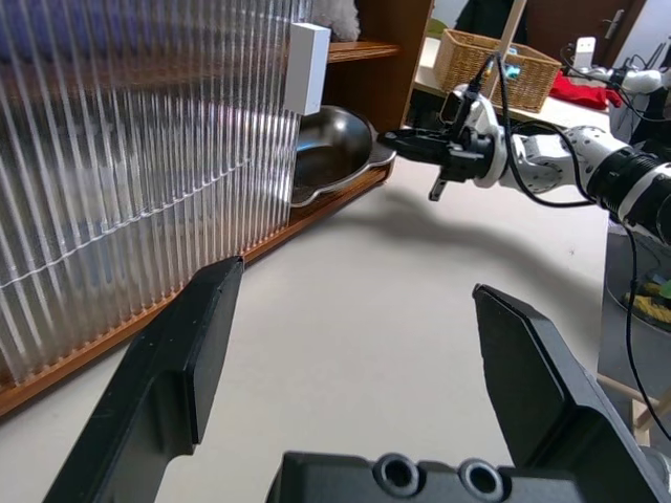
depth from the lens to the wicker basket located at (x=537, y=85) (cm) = 100.9
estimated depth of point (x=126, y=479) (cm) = 6.0
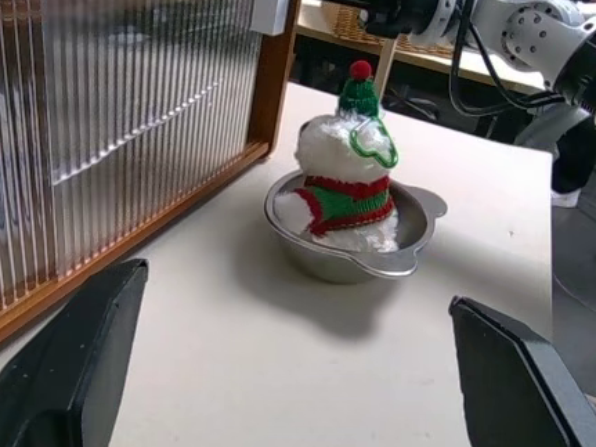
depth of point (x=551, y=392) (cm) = 7.8
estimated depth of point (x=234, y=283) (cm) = 35.8
